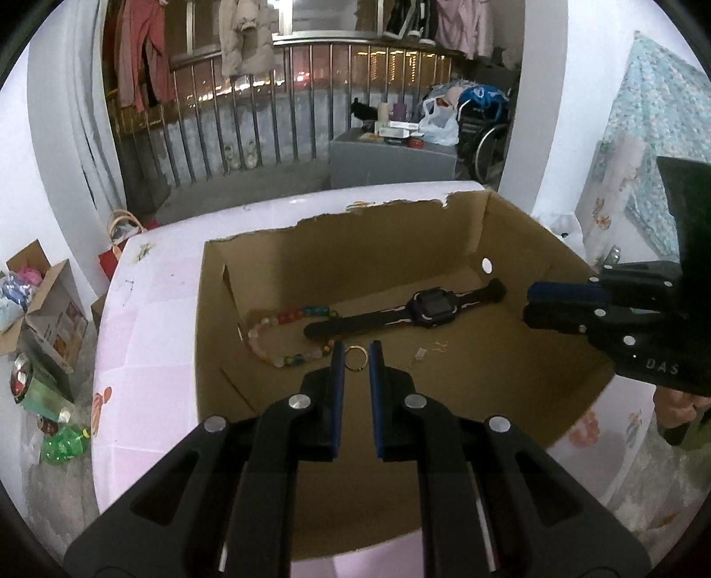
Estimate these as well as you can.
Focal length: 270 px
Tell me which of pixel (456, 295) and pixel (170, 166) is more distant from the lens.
pixel (170, 166)
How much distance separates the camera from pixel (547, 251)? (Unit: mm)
218
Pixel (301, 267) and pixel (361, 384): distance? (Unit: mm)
118
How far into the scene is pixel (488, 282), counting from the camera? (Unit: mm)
314
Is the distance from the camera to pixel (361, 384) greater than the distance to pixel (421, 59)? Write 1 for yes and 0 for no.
0
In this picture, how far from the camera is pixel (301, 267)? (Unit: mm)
245
